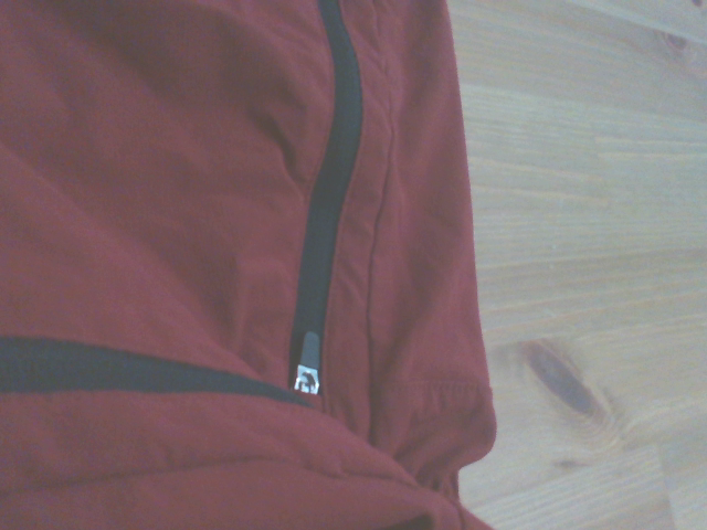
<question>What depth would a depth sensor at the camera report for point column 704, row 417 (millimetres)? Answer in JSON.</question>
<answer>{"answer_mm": 305}</answer>
